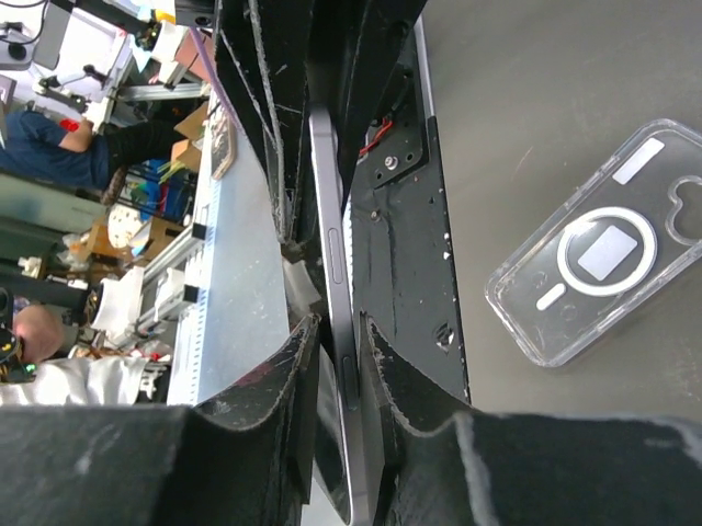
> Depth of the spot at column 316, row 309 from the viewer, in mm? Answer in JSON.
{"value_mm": 155}
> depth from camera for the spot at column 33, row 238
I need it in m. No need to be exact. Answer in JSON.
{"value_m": 4.51}
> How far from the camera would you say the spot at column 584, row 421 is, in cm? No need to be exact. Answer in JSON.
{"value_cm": 3}
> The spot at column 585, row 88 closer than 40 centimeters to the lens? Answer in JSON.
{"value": true}
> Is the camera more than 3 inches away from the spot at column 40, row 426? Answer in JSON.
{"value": false}
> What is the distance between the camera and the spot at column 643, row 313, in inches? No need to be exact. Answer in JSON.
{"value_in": 9}
